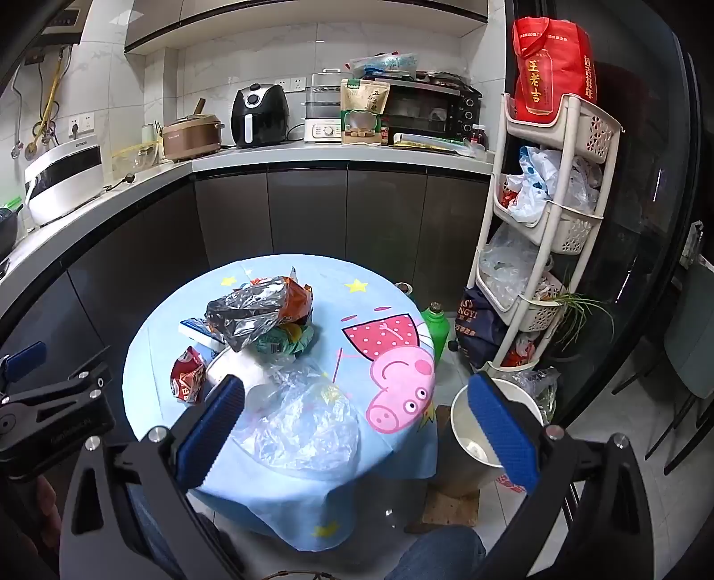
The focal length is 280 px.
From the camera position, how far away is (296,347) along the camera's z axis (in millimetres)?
385

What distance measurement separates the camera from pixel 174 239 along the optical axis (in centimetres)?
81.5

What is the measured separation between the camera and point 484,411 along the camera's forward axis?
9.1 cm

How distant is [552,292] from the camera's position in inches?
29.61

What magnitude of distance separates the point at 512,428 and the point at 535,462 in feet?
0.051

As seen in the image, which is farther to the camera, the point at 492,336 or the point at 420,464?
the point at 492,336

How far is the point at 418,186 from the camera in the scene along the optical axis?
0.983 m

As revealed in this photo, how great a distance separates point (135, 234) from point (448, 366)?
127.3 cm

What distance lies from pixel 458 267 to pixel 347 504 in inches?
44.08

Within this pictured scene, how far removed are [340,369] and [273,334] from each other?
0.111m

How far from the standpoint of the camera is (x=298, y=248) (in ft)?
3.614

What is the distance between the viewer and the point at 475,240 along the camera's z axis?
113.3 cm

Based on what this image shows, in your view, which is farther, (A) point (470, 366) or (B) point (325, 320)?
(A) point (470, 366)

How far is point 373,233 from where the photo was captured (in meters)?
1.086

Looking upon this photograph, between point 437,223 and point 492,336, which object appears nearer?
point 492,336

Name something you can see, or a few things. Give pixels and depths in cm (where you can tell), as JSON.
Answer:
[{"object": "clear plastic bag", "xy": [303, 415]}, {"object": "green bottle", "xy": [435, 325]}, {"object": "white bin", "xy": [472, 428]}, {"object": "white paper cup", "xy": [236, 364], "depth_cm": 33.0}, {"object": "light blue cartoon cloth", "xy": [383, 307], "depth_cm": 52.0}, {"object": "white basket rack", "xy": [549, 232], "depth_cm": 56.1}]

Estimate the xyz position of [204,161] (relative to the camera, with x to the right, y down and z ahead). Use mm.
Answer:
(-590, -524, 847)

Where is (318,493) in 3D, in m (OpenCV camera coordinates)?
(-0.043, 0.219, 0.247)
